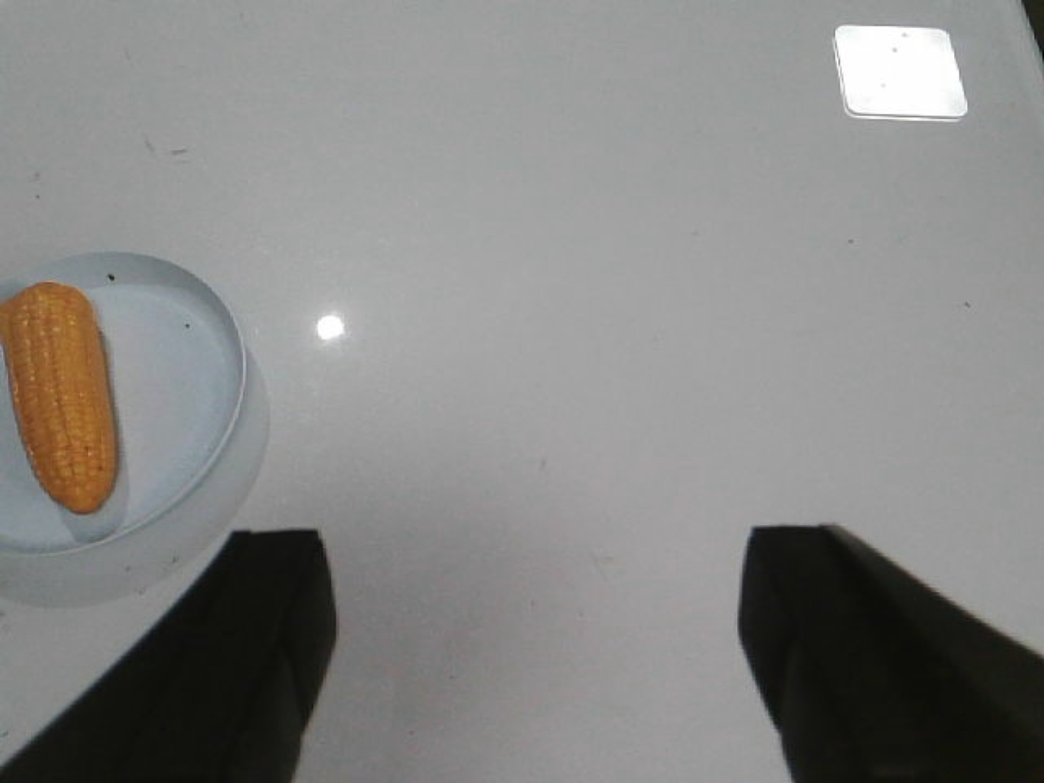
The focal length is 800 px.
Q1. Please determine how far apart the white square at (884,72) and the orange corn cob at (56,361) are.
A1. About 569 millimeters.

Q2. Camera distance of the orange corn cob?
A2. About 428 millimeters.

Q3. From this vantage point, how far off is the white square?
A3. About 580 millimeters.

